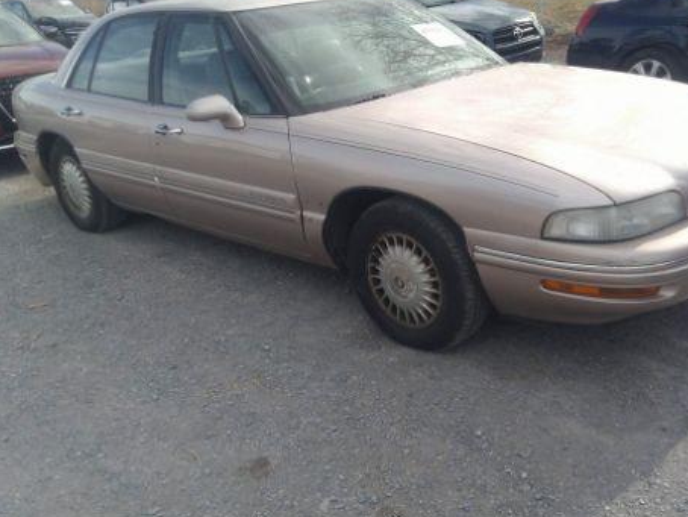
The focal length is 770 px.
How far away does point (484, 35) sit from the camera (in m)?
9.19

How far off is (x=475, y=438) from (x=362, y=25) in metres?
2.51

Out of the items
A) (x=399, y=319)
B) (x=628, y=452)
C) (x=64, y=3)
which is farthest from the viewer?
(x=64, y=3)

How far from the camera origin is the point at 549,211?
288 cm

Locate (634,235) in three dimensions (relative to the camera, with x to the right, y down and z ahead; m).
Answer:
(1.11, -0.09, 2.87)

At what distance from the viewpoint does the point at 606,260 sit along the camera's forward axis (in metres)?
2.83

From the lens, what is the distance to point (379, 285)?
145 inches

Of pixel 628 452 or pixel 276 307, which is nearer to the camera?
pixel 628 452

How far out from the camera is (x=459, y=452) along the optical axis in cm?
289

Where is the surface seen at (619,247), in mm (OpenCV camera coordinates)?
(1036, -40, 2840)

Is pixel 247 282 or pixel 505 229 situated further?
pixel 247 282

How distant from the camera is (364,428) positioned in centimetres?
310

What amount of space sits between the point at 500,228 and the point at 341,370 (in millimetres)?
1039

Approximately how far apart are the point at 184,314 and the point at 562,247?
7.45 ft

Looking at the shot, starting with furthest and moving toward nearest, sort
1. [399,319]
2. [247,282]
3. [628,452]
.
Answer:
[247,282] > [399,319] > [628,452]

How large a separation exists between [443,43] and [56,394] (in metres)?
2.90

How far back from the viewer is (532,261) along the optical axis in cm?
296

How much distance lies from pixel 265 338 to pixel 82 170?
2.43 m

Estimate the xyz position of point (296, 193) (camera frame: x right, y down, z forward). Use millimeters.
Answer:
(-236, -324, 3836)

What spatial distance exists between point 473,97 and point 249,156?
3.89ft

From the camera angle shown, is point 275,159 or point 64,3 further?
point 64,3

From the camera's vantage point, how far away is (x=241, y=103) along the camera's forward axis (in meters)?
4.06

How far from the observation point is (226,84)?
13.6 ft
